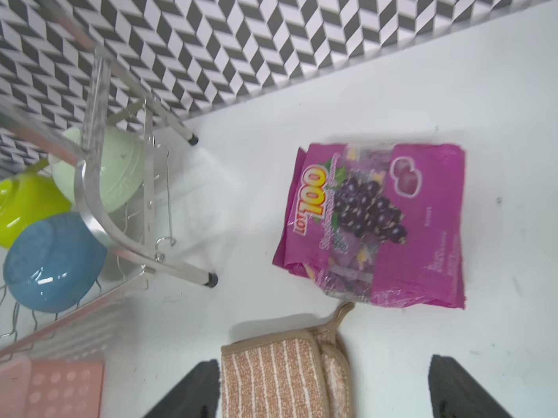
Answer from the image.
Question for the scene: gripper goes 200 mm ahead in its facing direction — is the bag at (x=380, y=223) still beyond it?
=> No.
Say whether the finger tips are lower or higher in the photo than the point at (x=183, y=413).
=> Higher.
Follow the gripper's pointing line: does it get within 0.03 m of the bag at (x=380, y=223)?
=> No.
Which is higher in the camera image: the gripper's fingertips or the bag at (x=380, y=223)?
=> The bag at (x=380, y=223).
